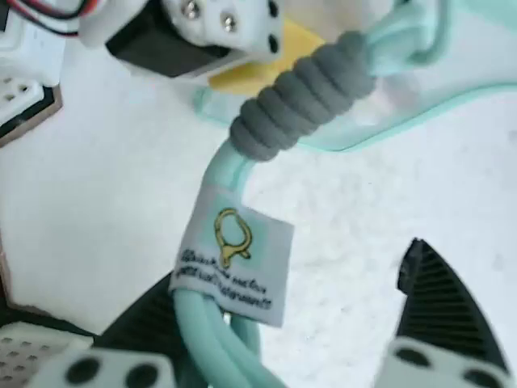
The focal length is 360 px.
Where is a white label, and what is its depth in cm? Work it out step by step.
Position in the image: (232, 259)
Edges: (223, 308), (255, 211)
Size in the image = sqrt((255 - 223)**2 + (308 - 211)**2) = 102 px
Real size ~ 2.9 cm
Depth = focal length * real size / size in the image = 360 * 2.9 / 102 = 10.2 cm
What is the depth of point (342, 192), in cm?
31.5
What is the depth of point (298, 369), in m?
0.31
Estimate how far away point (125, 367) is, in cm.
7.3
